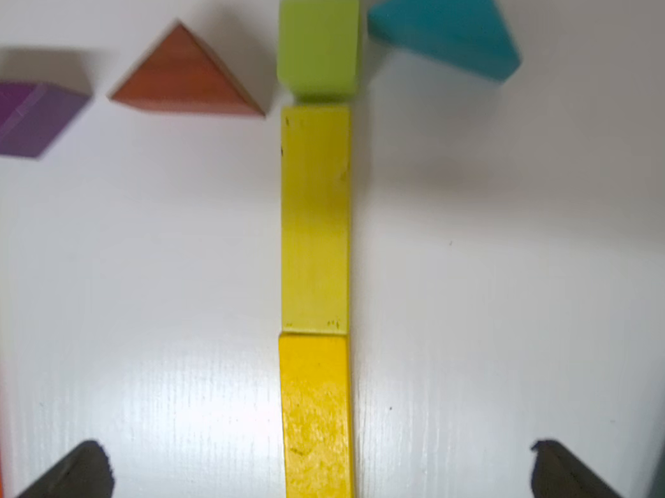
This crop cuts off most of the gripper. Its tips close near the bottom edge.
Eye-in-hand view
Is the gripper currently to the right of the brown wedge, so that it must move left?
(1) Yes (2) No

1

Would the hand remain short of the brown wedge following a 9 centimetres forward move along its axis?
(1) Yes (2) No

1

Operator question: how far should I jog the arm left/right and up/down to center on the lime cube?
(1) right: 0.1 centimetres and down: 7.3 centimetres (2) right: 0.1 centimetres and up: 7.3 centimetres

2

